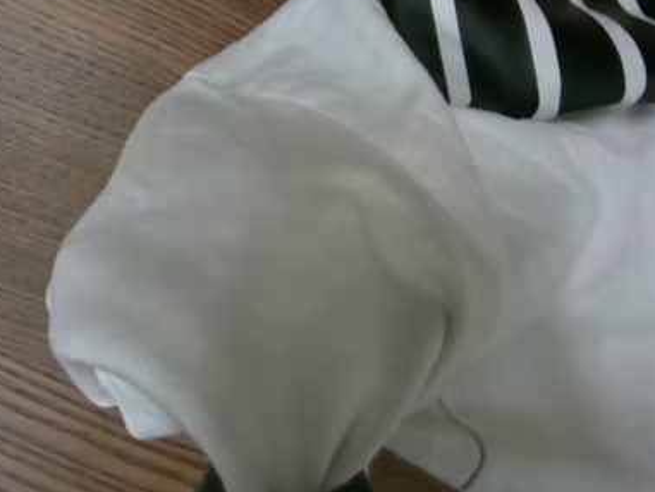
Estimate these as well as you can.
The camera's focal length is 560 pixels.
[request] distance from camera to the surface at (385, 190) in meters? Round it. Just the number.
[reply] 0.19
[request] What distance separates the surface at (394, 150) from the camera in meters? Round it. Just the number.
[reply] 0.19
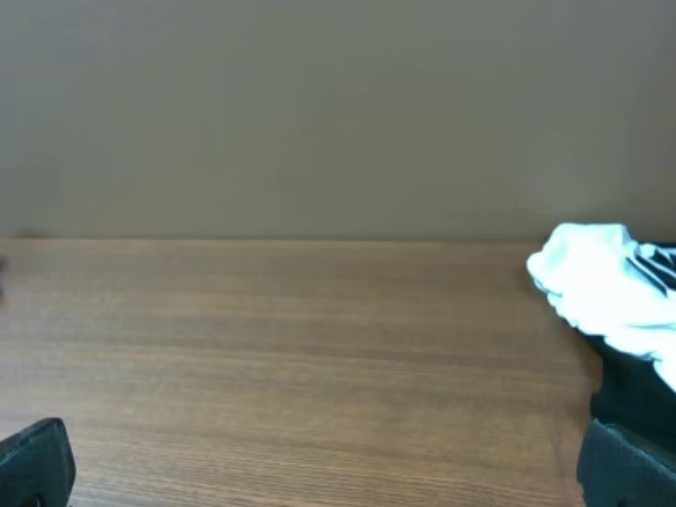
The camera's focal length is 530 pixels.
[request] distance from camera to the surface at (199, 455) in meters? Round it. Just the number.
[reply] 0.34
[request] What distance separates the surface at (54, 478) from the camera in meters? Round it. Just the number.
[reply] 0.09
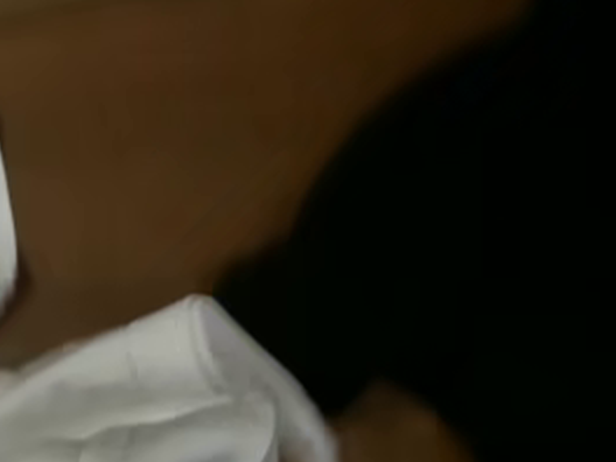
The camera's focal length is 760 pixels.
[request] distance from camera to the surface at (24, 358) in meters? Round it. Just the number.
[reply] 0.39
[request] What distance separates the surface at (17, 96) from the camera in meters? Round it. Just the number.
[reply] 0.46
